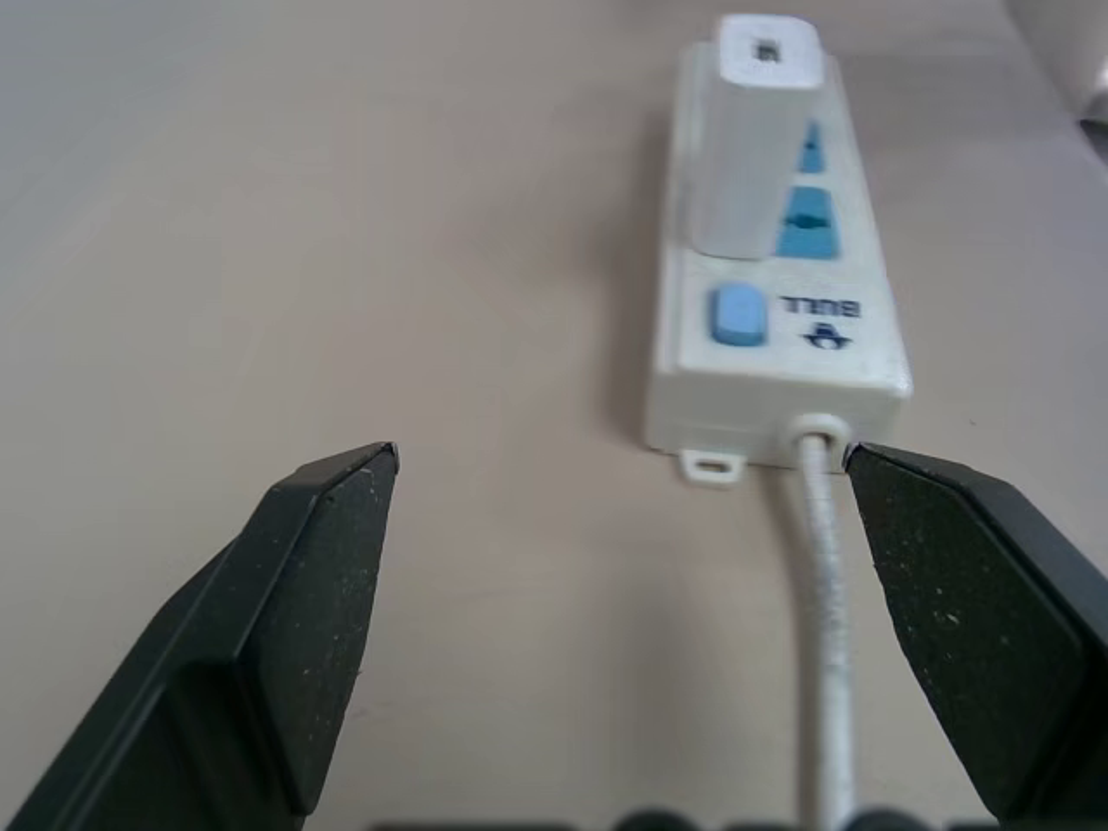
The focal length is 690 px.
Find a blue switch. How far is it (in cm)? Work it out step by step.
Pixel: (740, 315)
Edges: (708, 314), (767, 314)
Size in pixels = 767 − 708 = 59 px
Physical size ≈ 1.4 cm
Distance = focal length × physical size / size in pixels = 690 × 1.4 / 59 = 16.4 cm
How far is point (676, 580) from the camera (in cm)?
16.1
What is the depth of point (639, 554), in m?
0.165
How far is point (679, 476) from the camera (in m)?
0.179
